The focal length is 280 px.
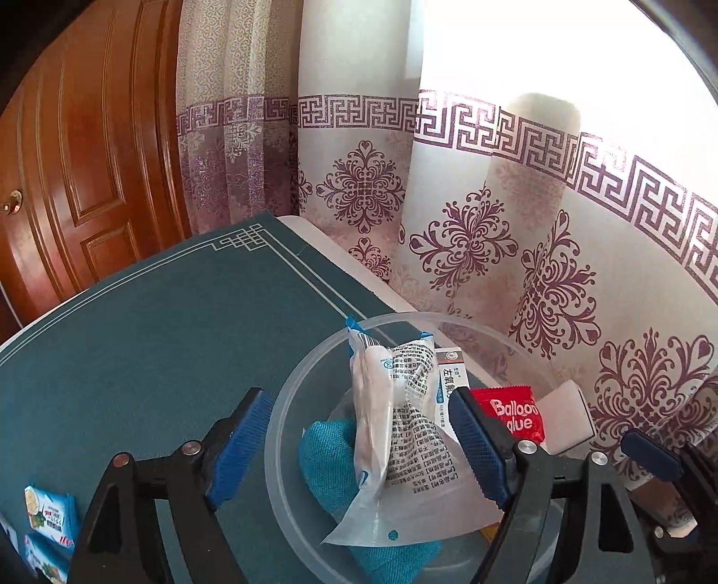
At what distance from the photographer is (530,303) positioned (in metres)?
0.218

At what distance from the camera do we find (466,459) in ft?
0.309

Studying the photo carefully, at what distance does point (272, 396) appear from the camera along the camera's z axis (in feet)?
0.658

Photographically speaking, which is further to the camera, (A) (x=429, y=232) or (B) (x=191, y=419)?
(A) (x=429, y=232)

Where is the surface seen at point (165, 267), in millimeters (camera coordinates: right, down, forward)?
(-268, -65, 305)

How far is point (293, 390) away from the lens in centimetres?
16.9

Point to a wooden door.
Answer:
(81, 179)

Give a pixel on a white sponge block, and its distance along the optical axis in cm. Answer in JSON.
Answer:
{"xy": [568, 413], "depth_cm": 14.1}

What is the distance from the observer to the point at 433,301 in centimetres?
28.7

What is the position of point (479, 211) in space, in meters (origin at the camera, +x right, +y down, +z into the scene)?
(0.115, -0.102, 0.239)

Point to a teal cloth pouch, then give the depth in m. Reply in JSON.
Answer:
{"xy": [328, 463], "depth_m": 0.131}

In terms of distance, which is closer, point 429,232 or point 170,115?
point 429,232

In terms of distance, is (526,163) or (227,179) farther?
(227,179)

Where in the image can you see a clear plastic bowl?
(287, 395)

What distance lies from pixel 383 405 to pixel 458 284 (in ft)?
0.731

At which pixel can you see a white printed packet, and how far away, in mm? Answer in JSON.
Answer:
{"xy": [404, 431], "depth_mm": 116}

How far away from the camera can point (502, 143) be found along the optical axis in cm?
20.4

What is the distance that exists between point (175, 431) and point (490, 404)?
0.226m

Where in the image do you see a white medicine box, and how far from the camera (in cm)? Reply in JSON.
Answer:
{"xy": [449, 369], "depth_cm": 19.2}

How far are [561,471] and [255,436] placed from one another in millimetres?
107

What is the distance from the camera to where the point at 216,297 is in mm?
275

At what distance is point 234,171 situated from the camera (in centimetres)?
36.9

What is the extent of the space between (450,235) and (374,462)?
206mm
